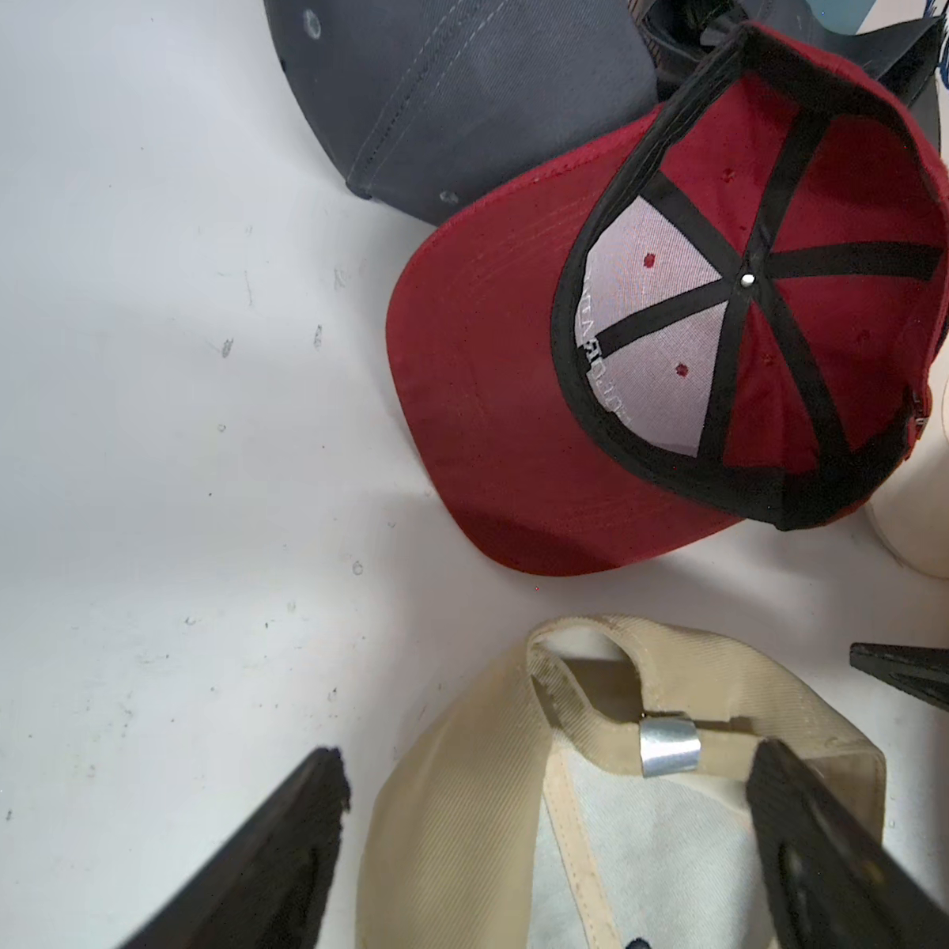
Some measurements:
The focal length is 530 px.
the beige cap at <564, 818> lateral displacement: 0.9 cm right.
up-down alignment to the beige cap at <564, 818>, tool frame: 14.0 cm down.
